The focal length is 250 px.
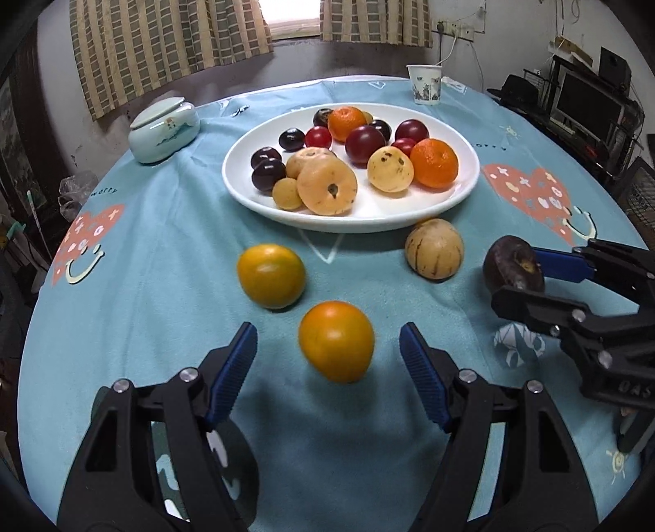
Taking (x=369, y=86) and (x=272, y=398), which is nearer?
(x=272, y=398)

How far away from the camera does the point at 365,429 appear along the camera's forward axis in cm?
10.5

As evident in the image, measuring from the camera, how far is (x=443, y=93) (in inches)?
17.48

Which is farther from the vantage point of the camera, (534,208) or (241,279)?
(534,208)

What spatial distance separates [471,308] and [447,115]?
14.68 inches

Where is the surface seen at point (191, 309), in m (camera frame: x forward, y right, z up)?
(0.154, -0.094, -0.034)

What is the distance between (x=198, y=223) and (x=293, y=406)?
0.178 metres

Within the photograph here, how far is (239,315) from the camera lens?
15.1cm

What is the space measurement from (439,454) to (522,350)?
86 millimetres

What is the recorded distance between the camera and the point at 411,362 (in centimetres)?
9.8

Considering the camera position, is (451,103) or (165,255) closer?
(165,255)

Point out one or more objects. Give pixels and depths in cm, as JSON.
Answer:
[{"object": "plate", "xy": [463, 197], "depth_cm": 15.9}]

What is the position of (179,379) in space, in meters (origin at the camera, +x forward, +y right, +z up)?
(0.067, -0.050, -0.041)

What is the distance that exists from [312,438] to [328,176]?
0.164 m

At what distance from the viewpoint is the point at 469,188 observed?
164 mm

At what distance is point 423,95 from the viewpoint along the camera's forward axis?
1.260 feet

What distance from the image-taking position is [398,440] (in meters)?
0.099

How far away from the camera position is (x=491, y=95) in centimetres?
89.5
